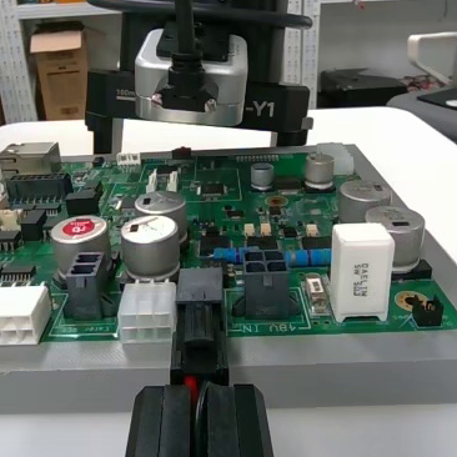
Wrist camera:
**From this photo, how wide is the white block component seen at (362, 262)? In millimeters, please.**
16 mm

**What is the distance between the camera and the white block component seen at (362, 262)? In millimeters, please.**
128 mm

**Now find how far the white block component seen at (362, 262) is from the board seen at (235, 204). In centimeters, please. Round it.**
9 cm

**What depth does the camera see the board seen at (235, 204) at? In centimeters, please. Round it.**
21 cm

